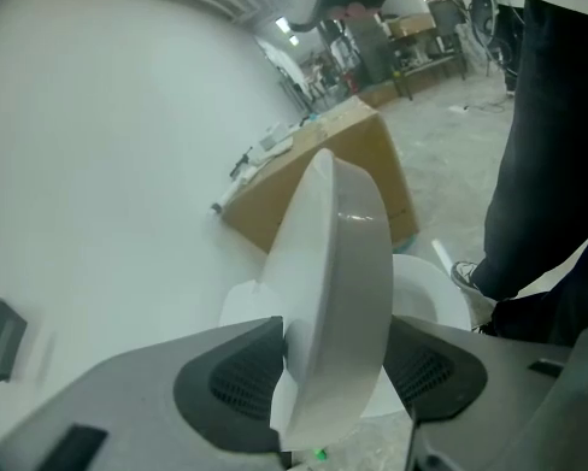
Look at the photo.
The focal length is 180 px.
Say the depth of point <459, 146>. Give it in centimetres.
92.8 centimetres
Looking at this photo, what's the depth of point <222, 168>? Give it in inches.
40.2 inches
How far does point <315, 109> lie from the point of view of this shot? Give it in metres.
3.177 metres
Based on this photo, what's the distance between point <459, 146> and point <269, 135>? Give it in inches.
56.7 inches
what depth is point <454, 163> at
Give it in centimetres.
88.5 centimetres
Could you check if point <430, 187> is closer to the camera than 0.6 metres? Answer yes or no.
no
